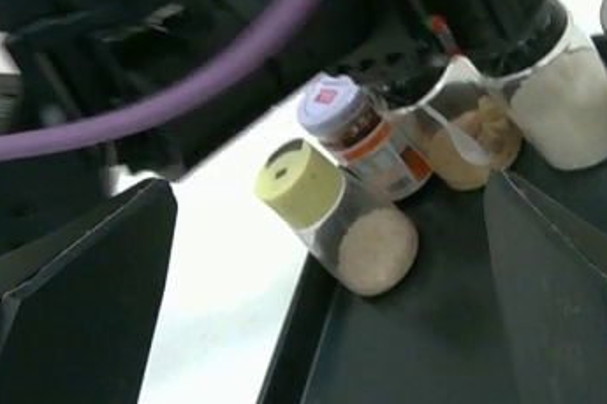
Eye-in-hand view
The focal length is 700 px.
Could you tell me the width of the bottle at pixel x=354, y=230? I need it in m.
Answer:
0.053 meters
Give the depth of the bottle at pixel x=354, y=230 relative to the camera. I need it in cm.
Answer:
43.3 centimeters
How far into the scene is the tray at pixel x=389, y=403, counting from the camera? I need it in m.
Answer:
0.394 meters
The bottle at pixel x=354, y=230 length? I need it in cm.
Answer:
11.5 centimeters
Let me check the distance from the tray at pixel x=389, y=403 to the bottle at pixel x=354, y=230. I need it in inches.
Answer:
4.0 inches
